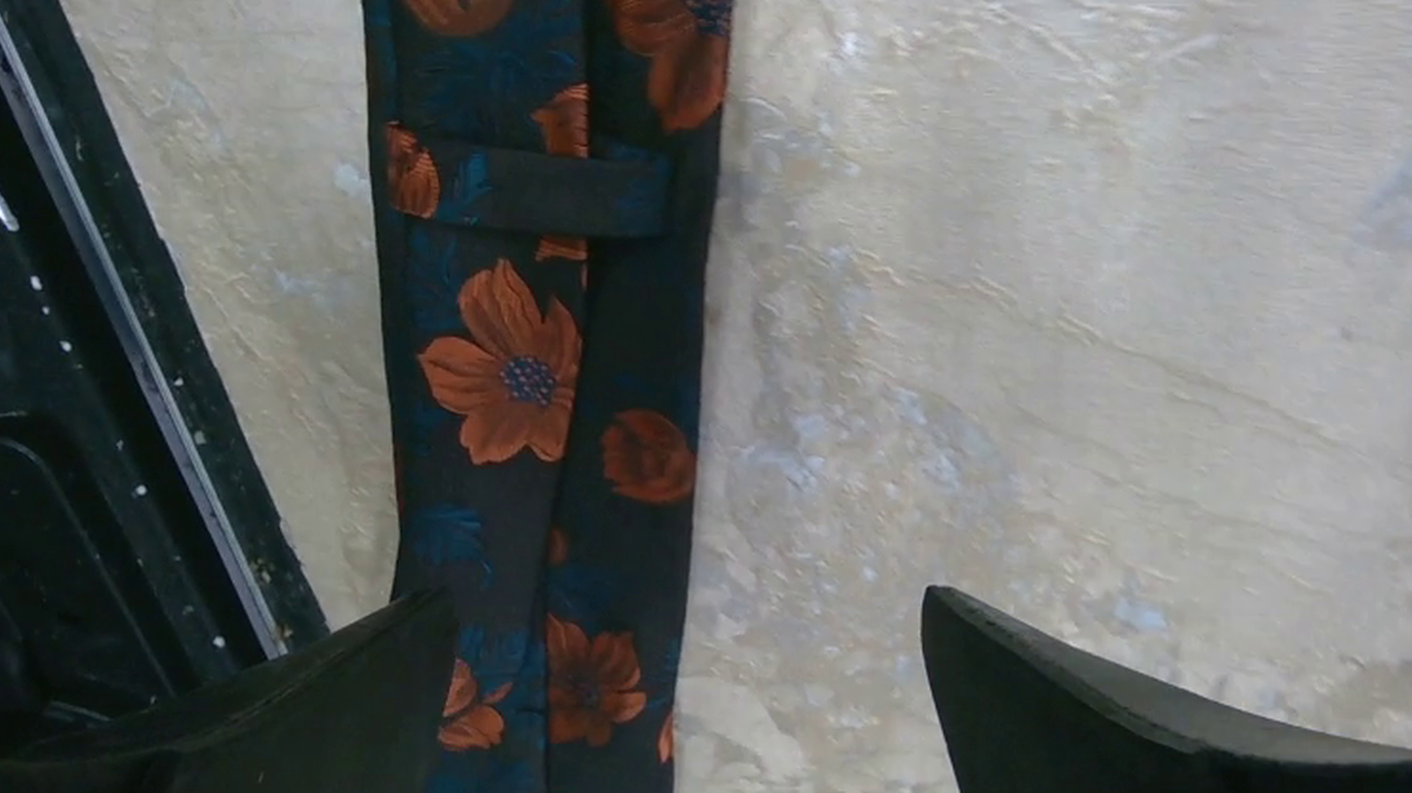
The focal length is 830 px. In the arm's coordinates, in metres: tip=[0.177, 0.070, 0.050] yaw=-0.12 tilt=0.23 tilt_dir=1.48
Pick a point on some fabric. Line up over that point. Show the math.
Fabric: at (547, 25)
Where the gripper would land: (688, 473)
Offset right in the picture ~ -0.022 m
Offset up in the picture ~ 0.089 m
Picture right, in the arm's axes = (cos(yaw), sin(yaw)) = (cos(-0.12), sin(-0.12)) = (0.993, -0.120)
Picture up, in the arm's axes = (-sin(yaw), cos(yaw)) = (0.120, 0.993)
Move = offset right * picture right + offset up * picture up = -0.022 * (0.993, -0.120) + 0.089 * (0.120, 0.993) = (-0.011, 0.091) m
Goal = tip + move = (0.177, 0.070) + (-0.011, 0.091) = (0.166, 0.161) m
Length of the move = sqrt((-0.011)**2 + 0.091**2) = 0.092 m
Already lined up (within 0.02 m)? 0.092 >= 0.02, so no
